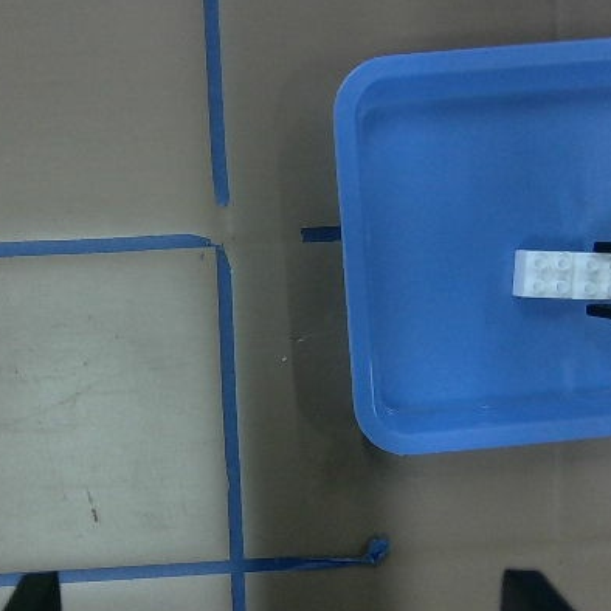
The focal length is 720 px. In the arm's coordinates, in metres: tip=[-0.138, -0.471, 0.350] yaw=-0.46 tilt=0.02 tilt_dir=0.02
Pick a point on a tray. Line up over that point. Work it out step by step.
Tray: pixel (478, 154)
Spot straight below the gripper: (236, 353)
Error right in the picture ≈ 0.171 m
Error up in the picture ≈ 0.139 m
Picture right, in the arm's axes = (cos(yaw), sin(yaw)) = (cos(-0.46), sin(-0.46)) = (0.896, -0.444)
Picture up, in the arm's axes = (-sin(yaw), cos(yaw)) = (0.444, 0.896)
Move = error right × picture right + error up × picture up = 0.171 × (0.896, -0.444) + 0.139 × (0.444, 0.896) = (0.215, 0.049) m
New position = tip + move = (-0.138, -0.471) + (0.215, 0.049) = (0.077, -0.422) m
Distance to move = √(0.215² + 0.049²) = 0.221 m
Lined up to begin with (within 0.02 m)? 0.221 ≥ 0.02, so no
